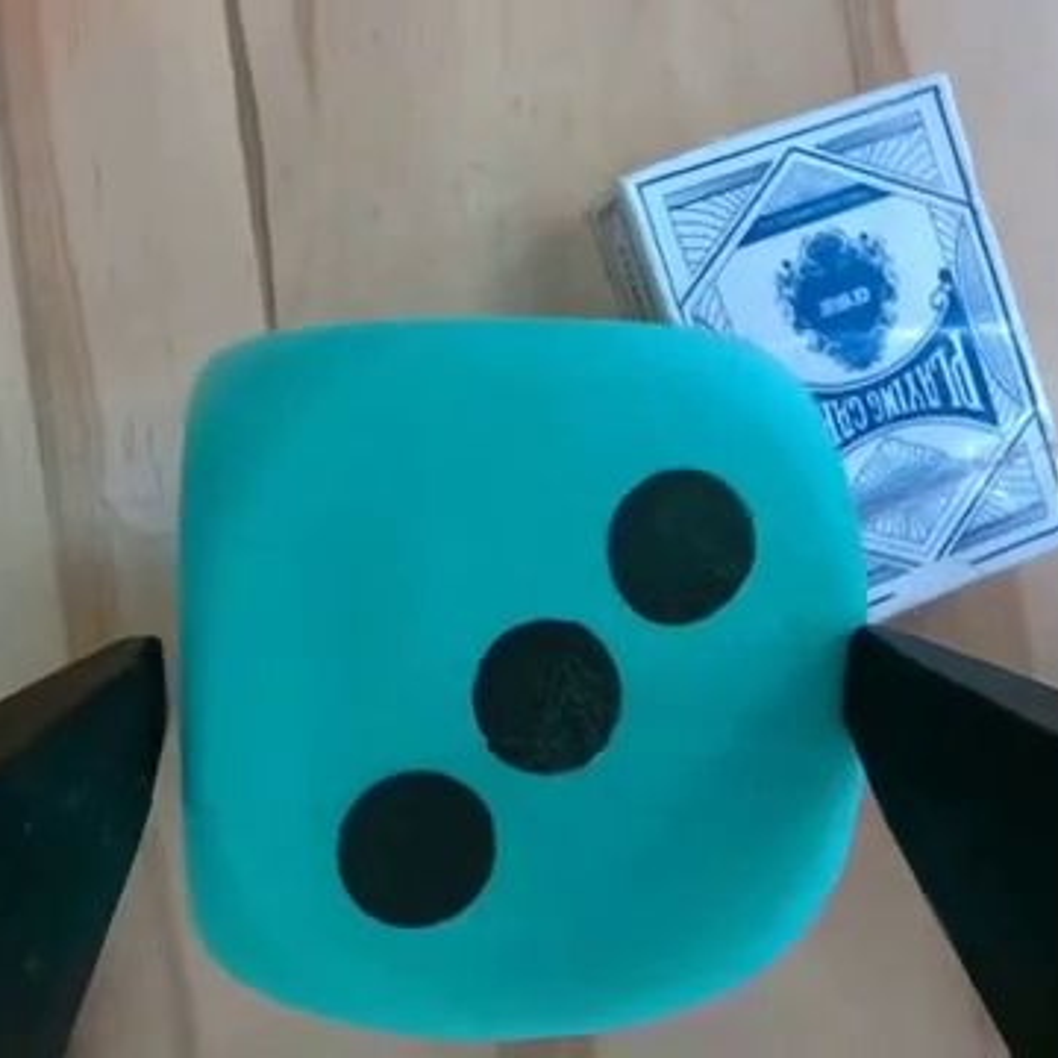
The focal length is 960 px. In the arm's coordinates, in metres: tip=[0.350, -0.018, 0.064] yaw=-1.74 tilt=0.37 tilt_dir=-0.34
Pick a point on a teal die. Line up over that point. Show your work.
Teal die: pixel (515, 677)
Spot straight below the gripper: (531, 687)
Offset right in the image ≈ -0.002 m
Offset up in the image ≈ 0.002 m
Image right, in the arm's axes = (cos(yaw), sin(yaw)) = (cos(-1.74), sin(-1.74)) = (-0.168, -0.986)
Image up, in the arm's axes = (-sin(yaw), cos(yaw)) = (0.986, -0.168)
Move = offset right × image right + offset up × image up = -0.002 × (-0.168, -0.986) + 0.002 × (0.986, -0.168) = (0.002, 0.002) m
Target = tip + move = (0.350, -0.018) + (0.002, 0.002) = (0.352, -0.016) m
Distance to move = √(0.002² + 0.002²) = 0.003 m
Lined up before the move (within 0.02 m)? 0.003 < 0.02, so yes
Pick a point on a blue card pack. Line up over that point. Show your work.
Blue card pack: pixel (856, 310)
Spot straight below the gripper: (531, 687)
Offset right in the image ≈ 0.071 m
Offset up in the image ≈ 0.060 m
Image right, in the arm's axes = (cos(yaw), sin(yaw)) = (cos(-1.74), sin(-1.74)) = (-0.168, -0.986)
Image up, in the arm's axes = (-sin(yaw), cos(yaw)) = (0.986, -0.168)
Move = offset right × image right + offset up × image up = 0.071 × (-0.168, -0.986) + 0.060 × (0.986, -0.168) = (0.047, -0.080) m
Target = tip + move = (0.350, -0.018) + (0.047, -0.080) = (0.397, -0.098) m
Distance to move = √(0.047² + (-0.080)²) = 0.093 m
Lined up before the move (within 0.02 m)? 0.093 ≥ 0.02, so no
